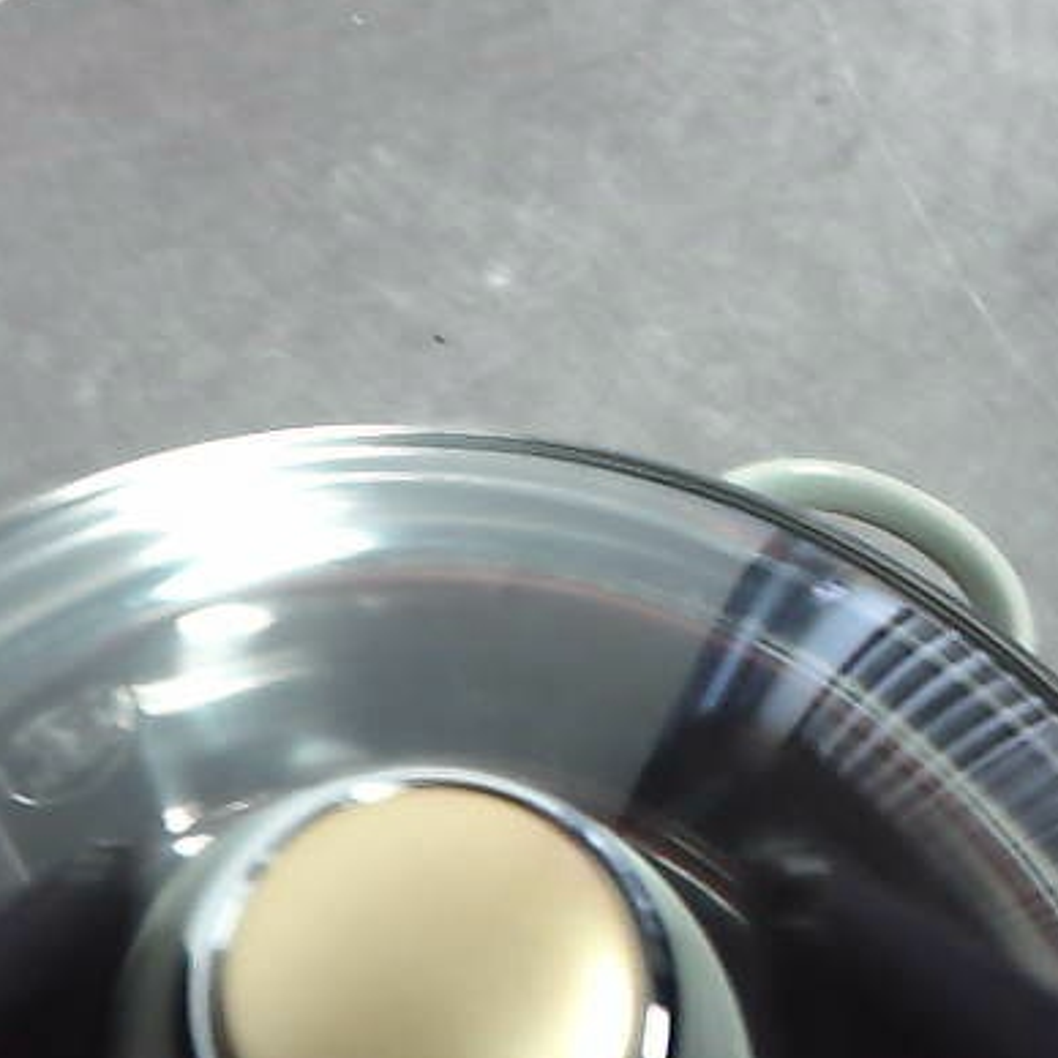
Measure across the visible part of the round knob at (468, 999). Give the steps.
Actual size: about 3.9 cm
Edge pixels: (216, 999), (647, 999)
Size in the image = 647 - 216 = 431 px
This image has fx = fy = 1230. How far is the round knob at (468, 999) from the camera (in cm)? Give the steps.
Distance from the camera = focal length * actual size / size in the image = 1230 * 3.9 / 431 = 11.1 cm
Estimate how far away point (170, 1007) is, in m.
0.115
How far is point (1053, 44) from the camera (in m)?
0.554
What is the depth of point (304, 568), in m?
0.221
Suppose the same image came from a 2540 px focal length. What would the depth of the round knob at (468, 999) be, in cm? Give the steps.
Distance from the camera = focal length * actual size / size in the image = 2540 * 3.9 / 431 = 23.0 cm
